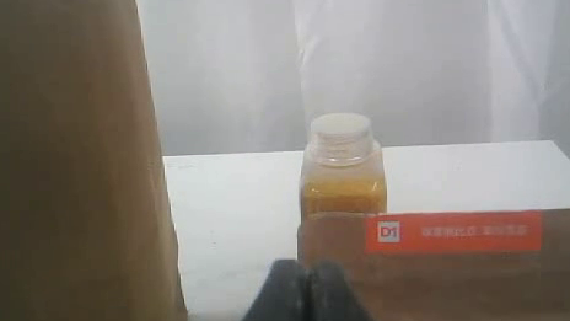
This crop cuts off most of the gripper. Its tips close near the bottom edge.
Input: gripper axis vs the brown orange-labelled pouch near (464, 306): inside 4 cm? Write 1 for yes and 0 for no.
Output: 0
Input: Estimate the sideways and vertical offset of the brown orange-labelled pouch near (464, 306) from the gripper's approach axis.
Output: Right by 6.2 cm; down by 6.5 cm.
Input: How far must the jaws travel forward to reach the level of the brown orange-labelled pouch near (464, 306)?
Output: Approximately 9.1 cm.
